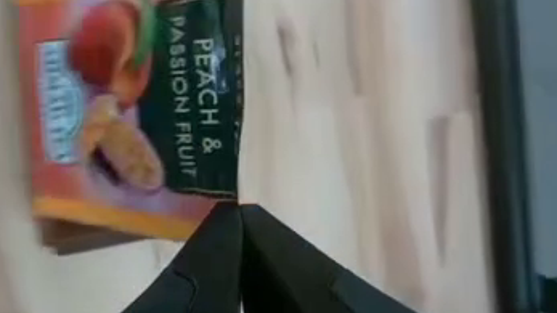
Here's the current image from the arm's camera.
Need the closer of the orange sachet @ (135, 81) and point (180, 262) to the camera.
point (180, 262)
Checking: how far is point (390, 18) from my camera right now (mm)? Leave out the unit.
344
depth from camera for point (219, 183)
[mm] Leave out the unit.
115
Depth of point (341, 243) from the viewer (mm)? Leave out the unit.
346
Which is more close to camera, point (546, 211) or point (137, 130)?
point (137, 130)
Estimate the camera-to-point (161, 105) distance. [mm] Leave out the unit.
122
